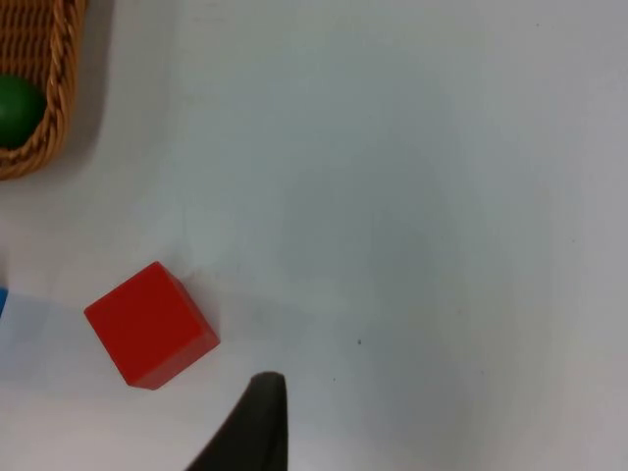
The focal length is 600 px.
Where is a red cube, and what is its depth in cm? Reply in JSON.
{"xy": [149, 325], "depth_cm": 32.2}
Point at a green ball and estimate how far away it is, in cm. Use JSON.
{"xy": [17, 107], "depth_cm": 35.9}
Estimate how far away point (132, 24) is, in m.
0.44
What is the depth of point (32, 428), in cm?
35.7
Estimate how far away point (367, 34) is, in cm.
43.0
